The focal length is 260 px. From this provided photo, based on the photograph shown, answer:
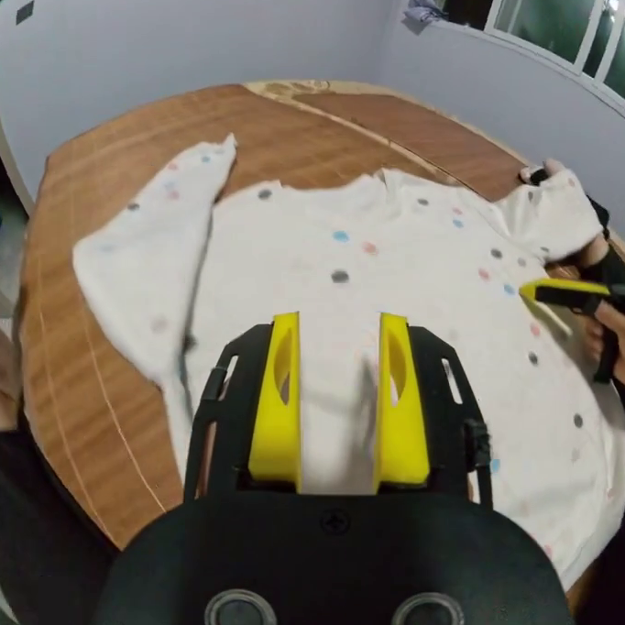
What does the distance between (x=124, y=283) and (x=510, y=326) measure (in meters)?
0.507

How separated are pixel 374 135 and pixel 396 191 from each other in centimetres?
33.5

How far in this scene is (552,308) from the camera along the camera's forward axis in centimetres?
32.3

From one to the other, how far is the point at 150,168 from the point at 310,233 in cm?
42.0

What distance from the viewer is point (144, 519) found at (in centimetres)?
16.2

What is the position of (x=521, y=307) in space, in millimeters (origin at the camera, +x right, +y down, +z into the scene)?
(321, -11, 318)

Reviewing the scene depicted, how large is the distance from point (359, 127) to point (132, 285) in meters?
0.714

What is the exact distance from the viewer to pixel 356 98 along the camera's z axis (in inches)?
35.10

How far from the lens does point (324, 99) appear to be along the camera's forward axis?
0.824m

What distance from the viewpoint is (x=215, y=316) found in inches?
10.72

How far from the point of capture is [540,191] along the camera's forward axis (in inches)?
15.49

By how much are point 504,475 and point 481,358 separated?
0.463ft

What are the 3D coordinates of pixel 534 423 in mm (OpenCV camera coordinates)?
(269, 136, 224)

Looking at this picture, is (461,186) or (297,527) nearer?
(297,527)

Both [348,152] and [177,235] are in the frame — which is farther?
[348,152]

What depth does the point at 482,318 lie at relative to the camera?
11.92 inches

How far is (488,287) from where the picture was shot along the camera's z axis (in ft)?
1.092

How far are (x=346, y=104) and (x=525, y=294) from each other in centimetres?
94.0

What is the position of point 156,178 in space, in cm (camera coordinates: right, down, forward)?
(-30.8, -26.0, 42.0)

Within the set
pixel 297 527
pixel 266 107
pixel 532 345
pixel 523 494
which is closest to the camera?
pixel 297 527

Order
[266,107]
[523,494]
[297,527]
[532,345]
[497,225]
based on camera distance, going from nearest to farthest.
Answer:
1. [297,527]
2. [523,494]
3. [532,345]
4. [497,225]
5. [266,107]

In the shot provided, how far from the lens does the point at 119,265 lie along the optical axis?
274 millimetres

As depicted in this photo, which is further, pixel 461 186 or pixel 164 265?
pixel 461 186
